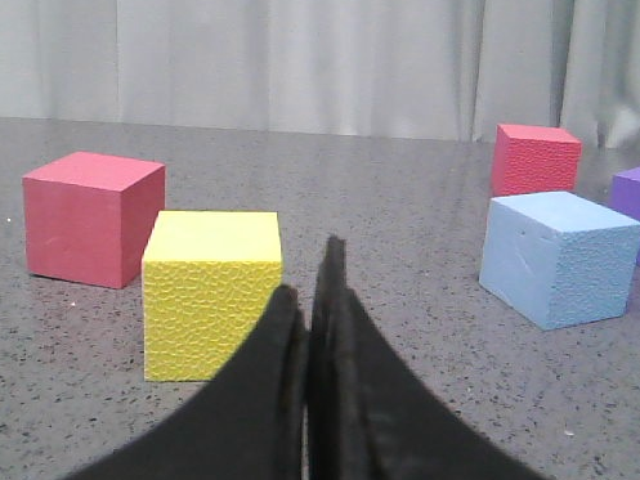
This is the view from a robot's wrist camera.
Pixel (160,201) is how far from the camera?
around 15.9 in
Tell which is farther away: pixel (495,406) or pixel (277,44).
pixel (277,44)
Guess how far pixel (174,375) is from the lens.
around 11.5 in
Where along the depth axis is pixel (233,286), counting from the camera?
around 10.9 in
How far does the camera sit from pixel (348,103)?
around 30.6 in
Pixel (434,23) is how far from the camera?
around 29.1 in
